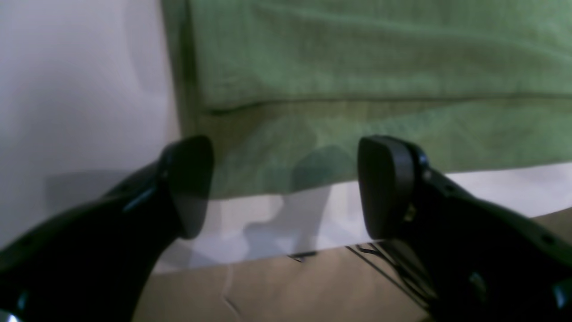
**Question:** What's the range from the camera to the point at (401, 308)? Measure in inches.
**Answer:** Roughly 48.8 inches.

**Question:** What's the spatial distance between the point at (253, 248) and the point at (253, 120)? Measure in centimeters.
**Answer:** Best guess: 7.3 centimeters.

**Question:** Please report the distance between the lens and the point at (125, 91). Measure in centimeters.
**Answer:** Looks like 10.7 centimeters.

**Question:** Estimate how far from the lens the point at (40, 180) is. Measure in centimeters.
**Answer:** Estimated at 10.6 centimeters.

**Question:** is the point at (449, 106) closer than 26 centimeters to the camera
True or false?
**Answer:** True.

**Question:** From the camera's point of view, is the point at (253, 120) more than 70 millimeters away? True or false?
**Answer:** True.

